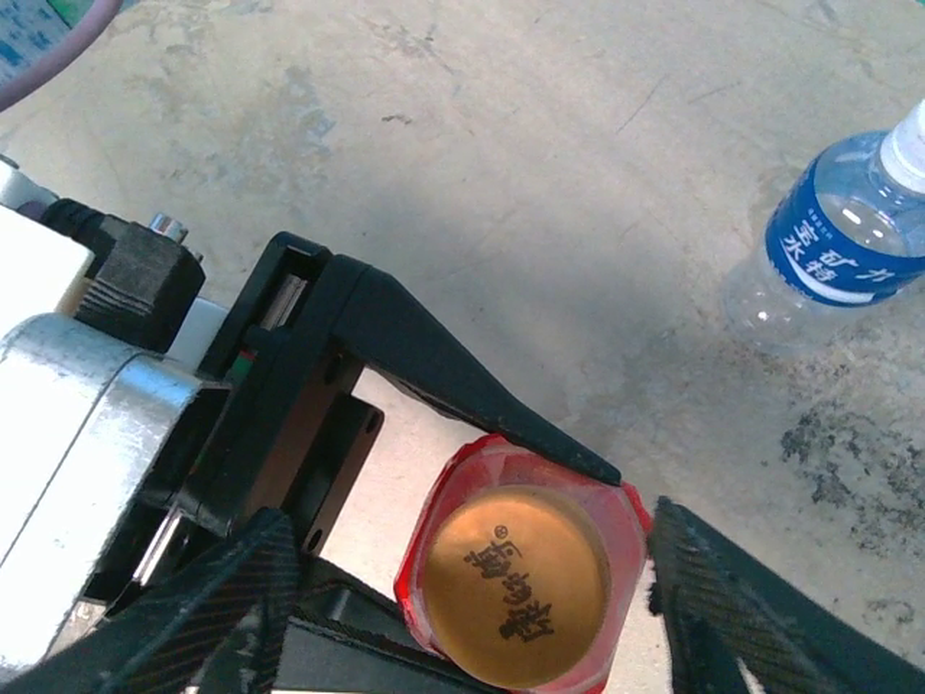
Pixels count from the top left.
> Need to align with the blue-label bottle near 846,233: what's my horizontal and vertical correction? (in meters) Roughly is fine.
0.15 m to the right, 0.01 m up
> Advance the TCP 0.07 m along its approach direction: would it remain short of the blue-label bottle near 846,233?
yes
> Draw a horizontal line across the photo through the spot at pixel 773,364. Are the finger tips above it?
no
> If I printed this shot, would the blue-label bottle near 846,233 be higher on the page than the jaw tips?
yes
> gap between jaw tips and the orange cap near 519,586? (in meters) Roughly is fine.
about 0.01 m
